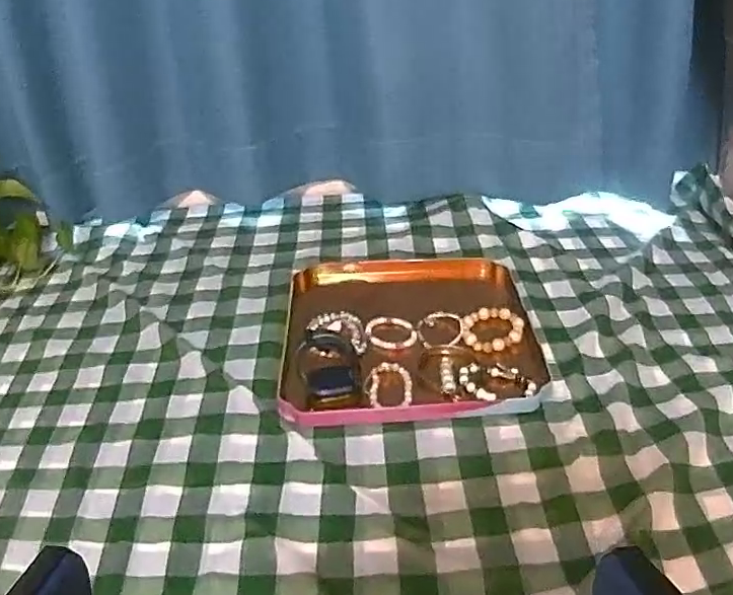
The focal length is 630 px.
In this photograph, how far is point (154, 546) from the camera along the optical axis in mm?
437

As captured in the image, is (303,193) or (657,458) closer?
(657,458)

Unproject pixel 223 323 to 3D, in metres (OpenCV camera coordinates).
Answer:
(-0.158, 0.028, 0.680)

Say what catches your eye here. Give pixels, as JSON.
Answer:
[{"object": "beaded bracelets", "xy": [416, 335]}]

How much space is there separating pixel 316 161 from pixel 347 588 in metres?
0.664

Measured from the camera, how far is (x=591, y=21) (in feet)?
2.380

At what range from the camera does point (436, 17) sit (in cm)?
74.1

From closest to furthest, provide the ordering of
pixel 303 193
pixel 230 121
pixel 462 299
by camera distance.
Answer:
pixel 462 299 → pixel 230 121 → pixel 303 193

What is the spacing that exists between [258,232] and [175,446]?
40.8 cm

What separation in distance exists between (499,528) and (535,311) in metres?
0.299

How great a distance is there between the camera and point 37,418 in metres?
0.567

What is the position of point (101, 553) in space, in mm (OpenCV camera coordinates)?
(-209, 199, 431)

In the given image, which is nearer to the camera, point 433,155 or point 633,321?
point 633,321

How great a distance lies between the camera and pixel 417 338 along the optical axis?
2.121ft

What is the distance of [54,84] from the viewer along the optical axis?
0.781 m

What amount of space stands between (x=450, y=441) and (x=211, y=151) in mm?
573

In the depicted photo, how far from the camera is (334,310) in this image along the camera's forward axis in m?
0.700

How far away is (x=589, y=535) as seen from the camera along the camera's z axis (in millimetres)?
429
